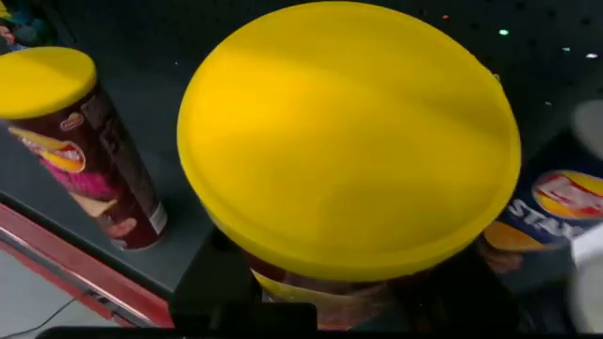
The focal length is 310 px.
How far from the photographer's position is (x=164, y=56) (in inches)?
19.77

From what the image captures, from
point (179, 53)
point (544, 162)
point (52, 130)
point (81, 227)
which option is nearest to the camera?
point (52, 130)

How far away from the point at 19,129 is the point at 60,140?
1.9cm

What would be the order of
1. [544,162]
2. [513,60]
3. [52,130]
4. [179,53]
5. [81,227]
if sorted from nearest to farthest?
1. [52,130]
2. [544,162]
3. [513,60]
4. [81,227]
5. [179,53]

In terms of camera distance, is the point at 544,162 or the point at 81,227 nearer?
the point at 544,162

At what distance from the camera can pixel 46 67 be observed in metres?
0.188

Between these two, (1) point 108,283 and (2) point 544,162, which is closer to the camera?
(2) point 544,162

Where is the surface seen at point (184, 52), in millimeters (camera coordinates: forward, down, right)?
(478, -185, -179)

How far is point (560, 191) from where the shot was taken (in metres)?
0.227

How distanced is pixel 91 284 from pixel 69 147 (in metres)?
0.196

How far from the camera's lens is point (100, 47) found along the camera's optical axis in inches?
22.05

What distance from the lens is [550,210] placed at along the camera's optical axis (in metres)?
0.237

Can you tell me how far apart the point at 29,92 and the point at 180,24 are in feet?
1.047

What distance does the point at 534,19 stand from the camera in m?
0.262

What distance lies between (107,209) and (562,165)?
355 millimetres

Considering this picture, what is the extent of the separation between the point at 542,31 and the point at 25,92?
0.382 meters

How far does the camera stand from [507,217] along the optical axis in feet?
0.899

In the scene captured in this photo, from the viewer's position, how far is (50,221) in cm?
35.4

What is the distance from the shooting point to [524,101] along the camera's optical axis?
31.0 cm

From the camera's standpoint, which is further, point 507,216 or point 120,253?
point 120,253

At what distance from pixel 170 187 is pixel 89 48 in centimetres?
38.5

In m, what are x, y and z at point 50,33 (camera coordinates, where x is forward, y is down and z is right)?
(0.439, -0.197, -0.355)

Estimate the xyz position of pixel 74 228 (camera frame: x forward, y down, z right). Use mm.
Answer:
(350, 65, -255)
